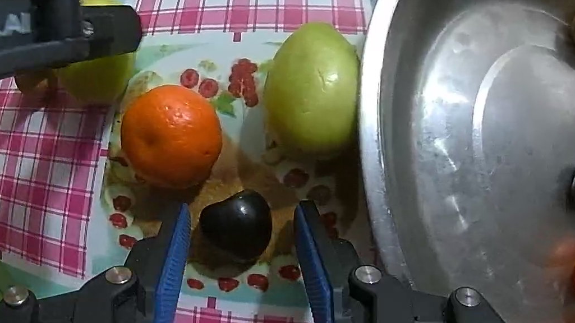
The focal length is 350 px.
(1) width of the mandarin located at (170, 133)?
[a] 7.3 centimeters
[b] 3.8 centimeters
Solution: b
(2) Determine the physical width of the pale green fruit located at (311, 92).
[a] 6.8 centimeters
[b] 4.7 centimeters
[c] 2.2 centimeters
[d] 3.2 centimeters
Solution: d
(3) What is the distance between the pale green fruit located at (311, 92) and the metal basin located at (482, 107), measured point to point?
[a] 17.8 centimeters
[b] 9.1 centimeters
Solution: b
